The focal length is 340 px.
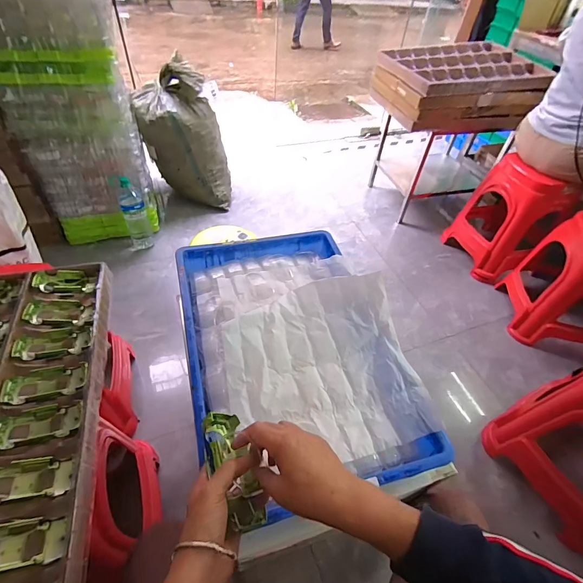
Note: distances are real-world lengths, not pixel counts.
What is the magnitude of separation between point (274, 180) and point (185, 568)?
1.99 m

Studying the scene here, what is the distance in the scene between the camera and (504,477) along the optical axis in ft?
3.28

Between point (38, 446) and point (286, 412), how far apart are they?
0.40m

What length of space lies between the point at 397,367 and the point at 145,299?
105.9 centimetres

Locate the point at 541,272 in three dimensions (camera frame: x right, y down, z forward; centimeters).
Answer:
(119.7, -9.0, 162.5)

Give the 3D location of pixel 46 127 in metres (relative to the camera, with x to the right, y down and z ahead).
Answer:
(-0.886, -0.592, 1.223)

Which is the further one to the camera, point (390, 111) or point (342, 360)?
point (390, 111)

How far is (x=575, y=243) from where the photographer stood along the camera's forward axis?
3.858 feet

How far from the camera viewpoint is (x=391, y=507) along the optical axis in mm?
312

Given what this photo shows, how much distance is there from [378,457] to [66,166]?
149.8 centimetres

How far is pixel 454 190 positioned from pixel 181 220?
1604mm

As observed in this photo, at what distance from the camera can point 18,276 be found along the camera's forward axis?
2.426 ft

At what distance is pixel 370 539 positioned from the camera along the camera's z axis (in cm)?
30.0

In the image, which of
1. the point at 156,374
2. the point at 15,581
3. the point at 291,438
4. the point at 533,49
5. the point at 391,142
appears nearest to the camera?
the point at 291,438

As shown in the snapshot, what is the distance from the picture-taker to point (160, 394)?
44.79 inches

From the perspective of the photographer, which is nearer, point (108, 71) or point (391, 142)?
point (108, 71)

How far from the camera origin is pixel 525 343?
1355mm

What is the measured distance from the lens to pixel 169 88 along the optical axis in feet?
5.16

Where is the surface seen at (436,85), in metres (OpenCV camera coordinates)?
(0.567, -0.804, 1.321)

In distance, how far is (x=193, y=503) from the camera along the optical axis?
0.34 m

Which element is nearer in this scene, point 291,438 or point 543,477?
point 291,438

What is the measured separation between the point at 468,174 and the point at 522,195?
68.5 cm

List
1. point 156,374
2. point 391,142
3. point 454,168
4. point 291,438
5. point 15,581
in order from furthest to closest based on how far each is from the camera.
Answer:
1. point 391,142
2. point 454,168
3. point 156,374
4. point 15,581
5. point 291,438
